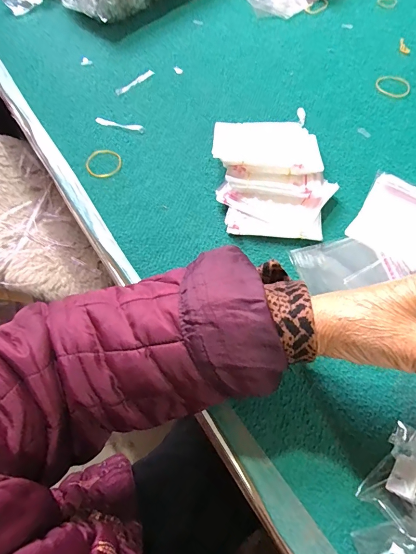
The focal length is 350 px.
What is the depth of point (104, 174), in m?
0.417
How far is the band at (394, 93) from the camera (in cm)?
47.7
